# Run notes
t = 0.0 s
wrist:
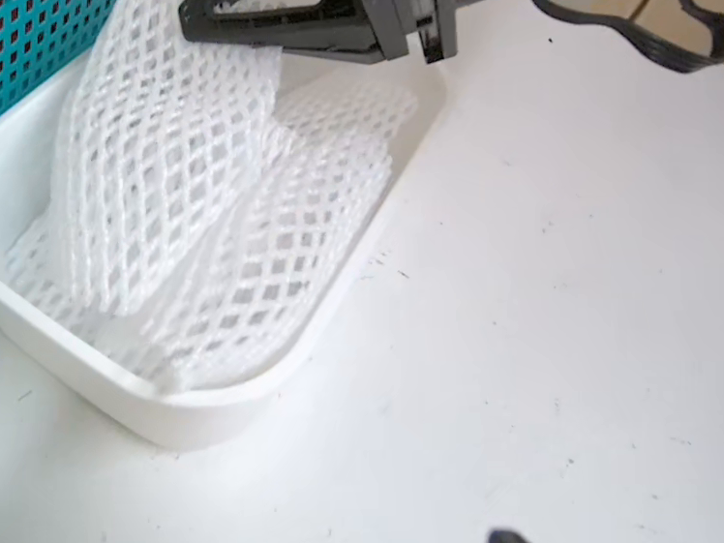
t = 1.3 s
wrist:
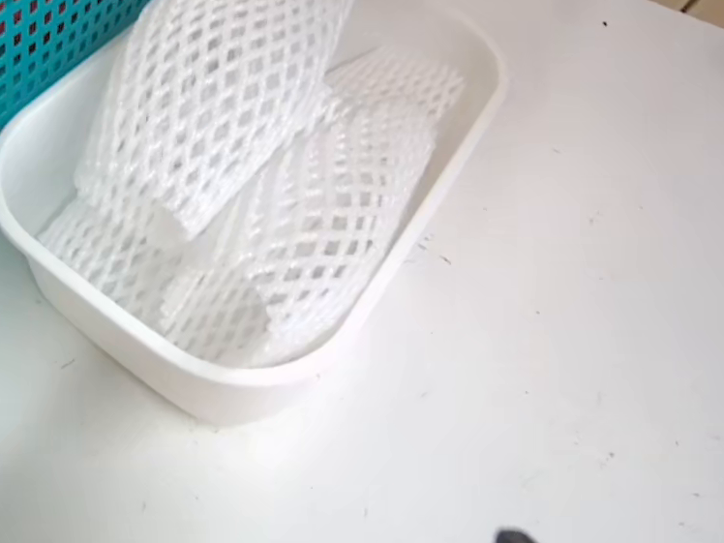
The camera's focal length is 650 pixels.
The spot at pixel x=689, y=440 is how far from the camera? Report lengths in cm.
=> approx. 32.9 centimeters
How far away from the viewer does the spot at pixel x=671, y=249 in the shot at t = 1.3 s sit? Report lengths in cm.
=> approx. 39.0 centimeters
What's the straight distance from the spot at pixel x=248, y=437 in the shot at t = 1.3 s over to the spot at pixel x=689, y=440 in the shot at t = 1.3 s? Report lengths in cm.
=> approx. 19.0 centimeters
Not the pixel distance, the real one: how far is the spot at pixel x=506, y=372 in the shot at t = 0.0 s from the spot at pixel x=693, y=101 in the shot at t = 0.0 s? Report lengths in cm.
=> approx. 27.8 centimeters
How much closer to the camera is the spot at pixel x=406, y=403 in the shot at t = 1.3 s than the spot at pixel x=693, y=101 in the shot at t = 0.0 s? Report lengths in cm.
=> 20.2 centimeters
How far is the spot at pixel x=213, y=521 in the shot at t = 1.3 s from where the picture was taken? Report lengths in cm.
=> approx. 24.9 centimeters
